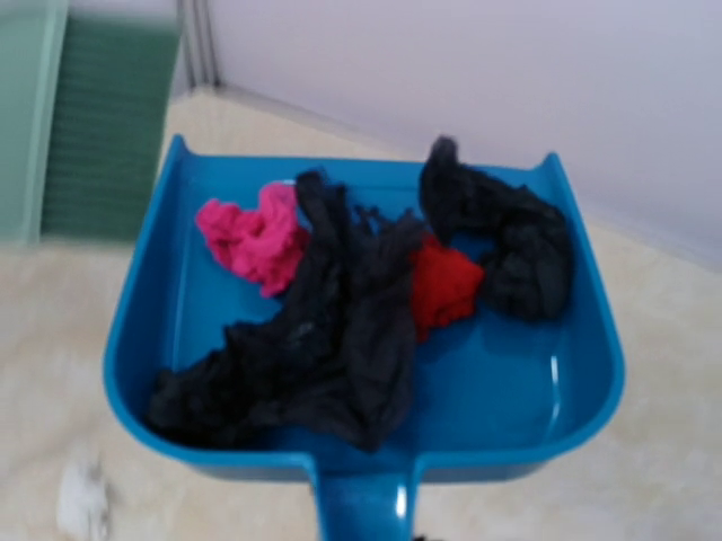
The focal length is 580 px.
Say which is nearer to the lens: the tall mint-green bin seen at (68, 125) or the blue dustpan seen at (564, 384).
The blue dustpan

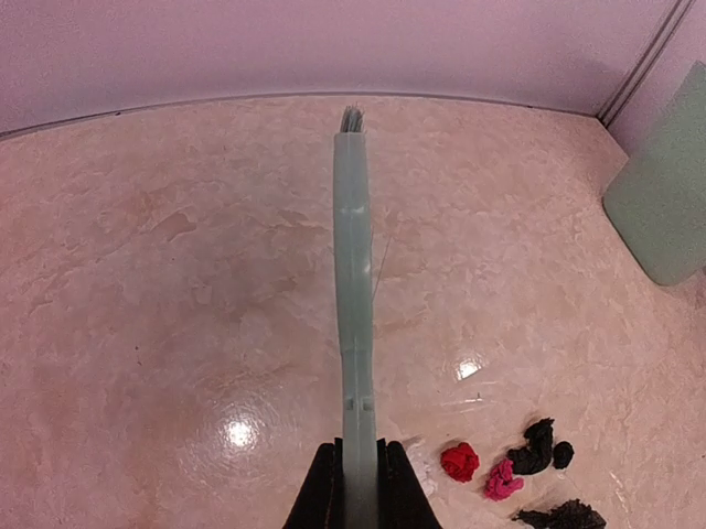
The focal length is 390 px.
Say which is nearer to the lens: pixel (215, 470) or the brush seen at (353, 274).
The brush seen at (353, 274)

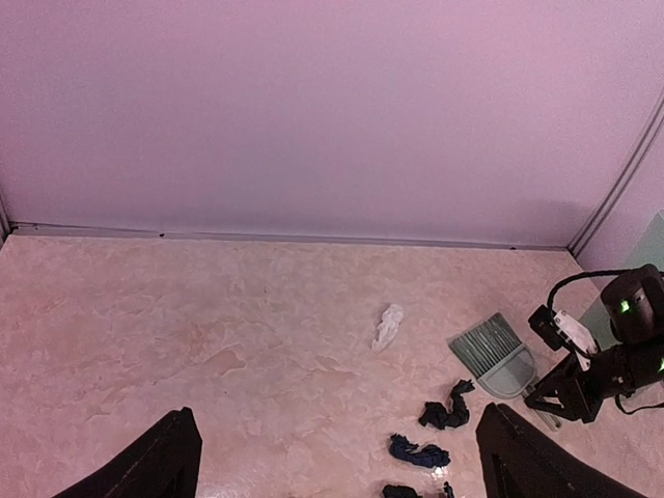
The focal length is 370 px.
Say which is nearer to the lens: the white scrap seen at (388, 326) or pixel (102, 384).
Pixel (102, 384)

